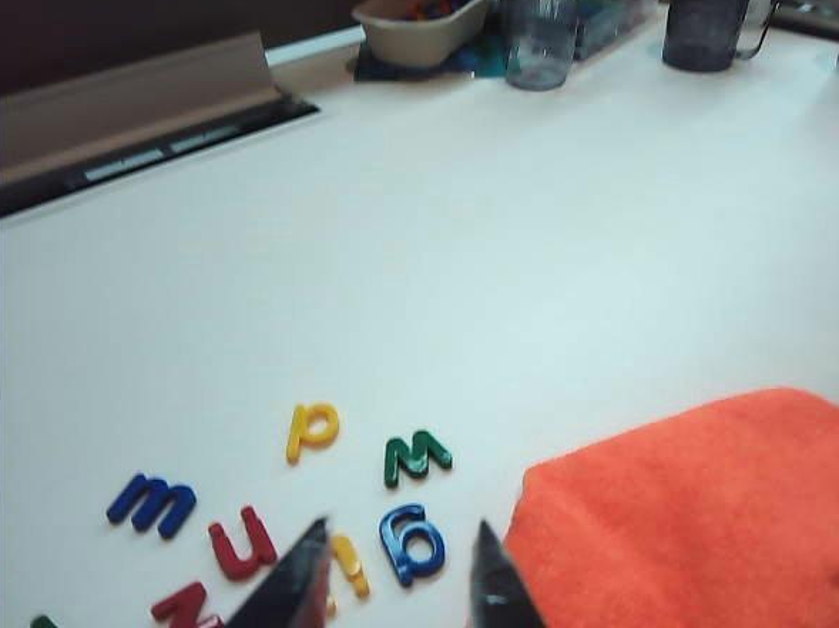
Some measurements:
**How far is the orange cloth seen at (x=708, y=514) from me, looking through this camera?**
260 mm

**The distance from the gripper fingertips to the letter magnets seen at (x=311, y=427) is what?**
236 mm

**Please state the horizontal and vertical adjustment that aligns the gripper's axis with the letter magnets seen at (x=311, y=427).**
Left: 68 mm and down: 136 mm

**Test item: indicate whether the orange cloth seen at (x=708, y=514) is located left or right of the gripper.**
Right

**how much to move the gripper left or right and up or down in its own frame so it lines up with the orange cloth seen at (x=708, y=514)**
Right: 106 mm and down: 126 mm

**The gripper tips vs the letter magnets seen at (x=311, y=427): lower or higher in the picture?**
Lower

